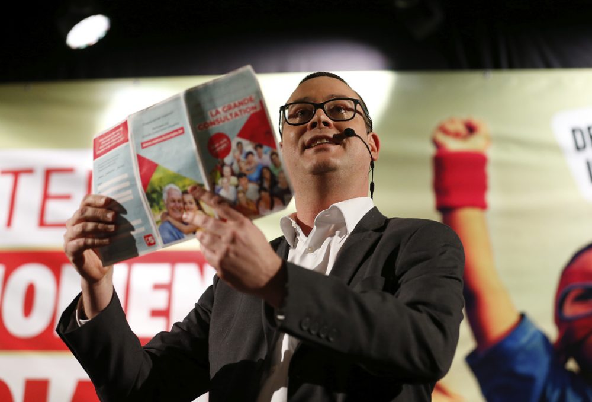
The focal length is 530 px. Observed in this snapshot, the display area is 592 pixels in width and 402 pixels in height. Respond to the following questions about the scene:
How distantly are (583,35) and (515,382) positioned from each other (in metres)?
1.47

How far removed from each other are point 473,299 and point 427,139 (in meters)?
0.62

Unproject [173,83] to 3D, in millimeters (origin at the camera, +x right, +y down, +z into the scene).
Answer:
(-518, -495, 2240)

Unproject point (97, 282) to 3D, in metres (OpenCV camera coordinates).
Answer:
(-0.39, 0.16, 1.04)

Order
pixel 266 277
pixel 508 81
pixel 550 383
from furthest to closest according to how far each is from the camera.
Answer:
1. pixel 508 81
2. pixel 550 383
3. pixel 266 277

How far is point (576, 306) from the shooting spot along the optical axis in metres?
1.85

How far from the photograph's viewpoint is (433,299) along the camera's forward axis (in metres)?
0.86

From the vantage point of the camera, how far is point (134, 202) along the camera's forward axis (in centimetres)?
93

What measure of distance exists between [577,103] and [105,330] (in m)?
1.93

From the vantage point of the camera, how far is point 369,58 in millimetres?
2232

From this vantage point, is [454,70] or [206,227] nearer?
[206,227]

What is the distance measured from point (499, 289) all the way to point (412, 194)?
0.46 metres

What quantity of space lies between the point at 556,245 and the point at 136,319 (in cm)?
156

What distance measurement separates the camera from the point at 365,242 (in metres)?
1.05

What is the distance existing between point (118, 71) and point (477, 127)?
1517 millimetres

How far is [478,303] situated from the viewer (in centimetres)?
187

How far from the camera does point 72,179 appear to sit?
213cm

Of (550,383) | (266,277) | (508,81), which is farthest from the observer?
(508,81)

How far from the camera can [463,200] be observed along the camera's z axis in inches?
77.7

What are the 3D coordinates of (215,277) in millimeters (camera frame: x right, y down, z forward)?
(-197, 188, 1298)

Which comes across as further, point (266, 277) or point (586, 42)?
point (586, 42)

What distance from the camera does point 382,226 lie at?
1.12 metres

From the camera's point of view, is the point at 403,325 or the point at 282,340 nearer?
the point at 403,325
